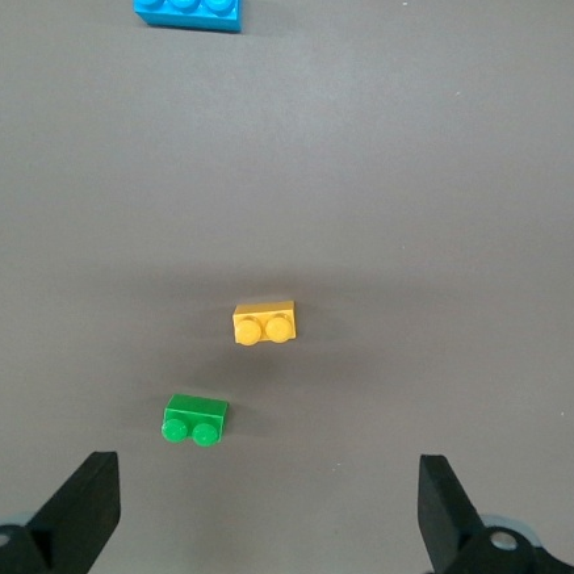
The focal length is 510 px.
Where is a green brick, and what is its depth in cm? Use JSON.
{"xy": [197, 420], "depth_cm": 53.1}
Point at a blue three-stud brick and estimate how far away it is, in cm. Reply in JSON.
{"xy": [185, 3], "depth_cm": 44.8}
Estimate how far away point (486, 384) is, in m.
0.58
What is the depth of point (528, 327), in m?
0.56
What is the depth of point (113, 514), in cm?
16.4
